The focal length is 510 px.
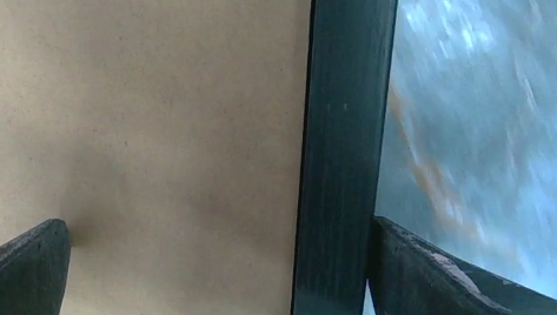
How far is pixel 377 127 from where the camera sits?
5.55 inches

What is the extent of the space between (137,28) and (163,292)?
3.21 inches

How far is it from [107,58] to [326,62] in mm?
61

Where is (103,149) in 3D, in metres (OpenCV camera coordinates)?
(-0.052, -0.002, 0.147)

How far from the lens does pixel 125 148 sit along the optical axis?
5.79 inches

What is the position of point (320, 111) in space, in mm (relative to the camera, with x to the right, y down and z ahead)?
(11, -12, 140)

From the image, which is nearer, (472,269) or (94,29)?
(472,269)

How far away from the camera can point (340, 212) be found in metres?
0.146

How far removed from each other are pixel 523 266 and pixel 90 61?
13.7 cm

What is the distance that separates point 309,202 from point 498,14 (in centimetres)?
6.9

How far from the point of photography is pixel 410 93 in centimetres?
14.4

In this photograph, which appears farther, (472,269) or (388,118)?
(388,118)

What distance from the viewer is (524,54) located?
0.140 m

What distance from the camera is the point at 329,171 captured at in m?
0.144

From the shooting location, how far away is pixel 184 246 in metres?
0.156

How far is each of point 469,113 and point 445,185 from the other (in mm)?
21

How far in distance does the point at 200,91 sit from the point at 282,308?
0.071 metres

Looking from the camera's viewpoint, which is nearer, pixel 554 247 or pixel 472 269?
pixel 472 269

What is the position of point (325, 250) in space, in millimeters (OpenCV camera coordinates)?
(13, 27, 149)

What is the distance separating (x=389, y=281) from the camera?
0.129 m

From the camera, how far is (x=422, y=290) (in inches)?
4.31
